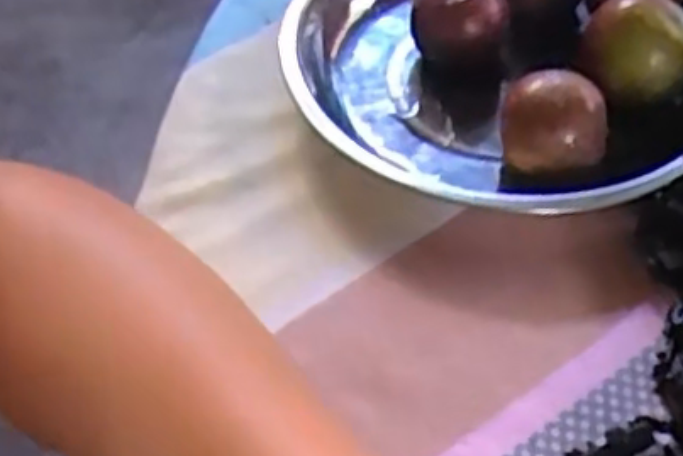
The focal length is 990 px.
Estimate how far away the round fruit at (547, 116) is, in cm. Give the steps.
Endpoints: (499, 122), (608, 122)
Physical size ≈ 4.2 cm
Apparent size = 608 − 499 = 109 px
Distance from the camera = focal length × physical size / apparent size = 990 × 4.2 / 109 = 38.1 cm
